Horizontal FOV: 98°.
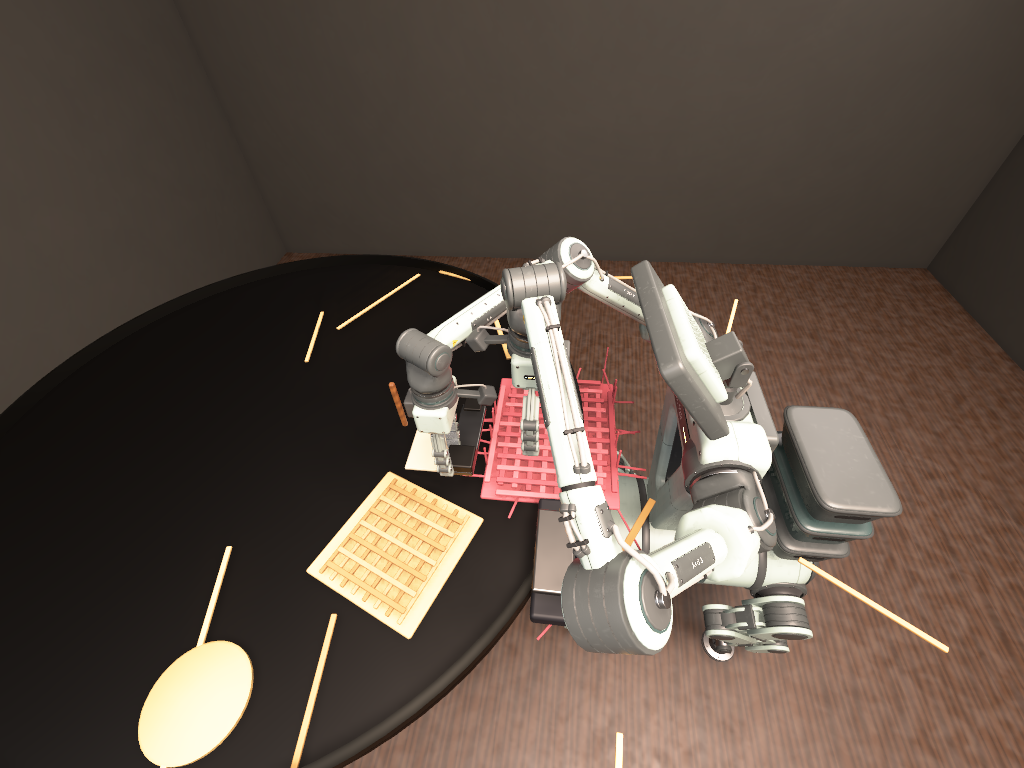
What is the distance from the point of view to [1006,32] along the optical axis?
1897 mm

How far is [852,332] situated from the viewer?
2320 millimetres

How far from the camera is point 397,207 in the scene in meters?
2.785

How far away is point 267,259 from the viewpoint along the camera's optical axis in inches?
115.16

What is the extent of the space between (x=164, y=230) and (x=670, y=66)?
255.5 centimetres

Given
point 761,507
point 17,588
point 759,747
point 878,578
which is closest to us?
point 761,507

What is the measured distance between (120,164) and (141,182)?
4.14 inches

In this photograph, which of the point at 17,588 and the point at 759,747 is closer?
the point at 17,588

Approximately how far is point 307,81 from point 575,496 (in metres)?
2.788

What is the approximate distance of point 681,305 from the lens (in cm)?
67.6

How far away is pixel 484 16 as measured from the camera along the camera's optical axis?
2.056 m

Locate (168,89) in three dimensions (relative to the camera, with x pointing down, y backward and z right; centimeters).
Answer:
(-141.8, -214.7, -165.4)

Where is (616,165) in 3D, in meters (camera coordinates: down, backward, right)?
(-1.205, -2.460, 0.576)

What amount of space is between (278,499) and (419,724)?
83.0cm

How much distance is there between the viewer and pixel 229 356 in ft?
4.090

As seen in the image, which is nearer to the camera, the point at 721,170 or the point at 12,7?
the point at 12,7

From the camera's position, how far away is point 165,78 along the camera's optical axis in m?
2.128

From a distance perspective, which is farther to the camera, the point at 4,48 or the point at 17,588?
the point at 4,48

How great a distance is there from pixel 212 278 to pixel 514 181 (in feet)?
5.846

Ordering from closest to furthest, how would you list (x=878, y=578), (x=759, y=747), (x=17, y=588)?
(x=17, y=588)
(x=759, y=747)
(x=878, y=578)

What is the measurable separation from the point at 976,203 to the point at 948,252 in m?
0.266

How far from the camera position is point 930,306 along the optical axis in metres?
2.439

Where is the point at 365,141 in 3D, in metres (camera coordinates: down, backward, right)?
(-1.369, -2.519, -0.827)
